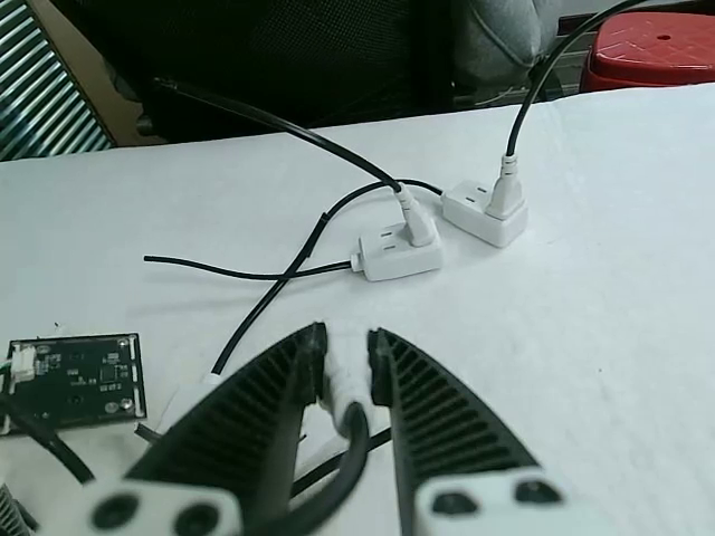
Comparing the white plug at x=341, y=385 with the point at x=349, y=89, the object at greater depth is the point at x=349, y=89.
